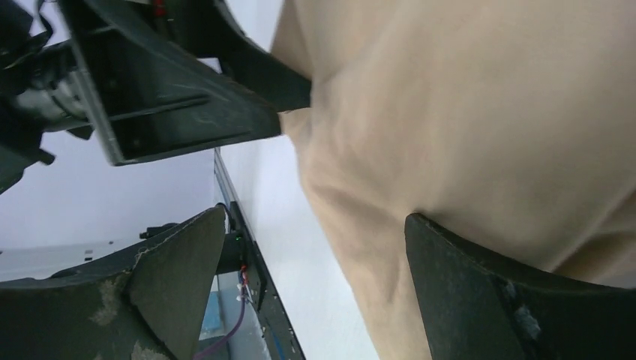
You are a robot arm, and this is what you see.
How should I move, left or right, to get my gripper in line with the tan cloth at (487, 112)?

right

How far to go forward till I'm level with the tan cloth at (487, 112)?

0.013 m

